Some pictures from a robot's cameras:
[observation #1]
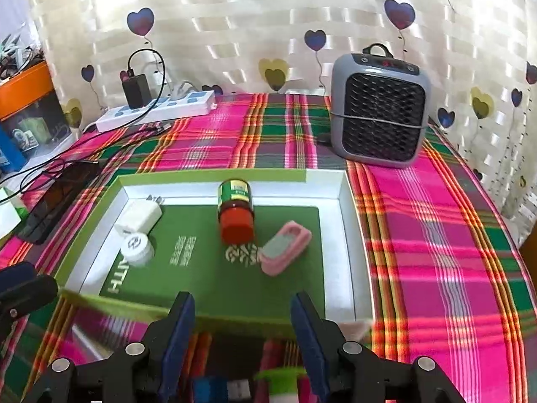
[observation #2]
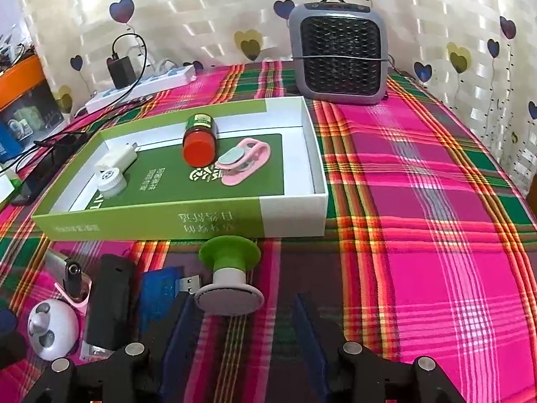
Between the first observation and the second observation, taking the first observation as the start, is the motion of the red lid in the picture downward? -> No.
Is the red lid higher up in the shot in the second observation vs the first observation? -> Yes.
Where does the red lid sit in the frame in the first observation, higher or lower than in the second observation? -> Lower.
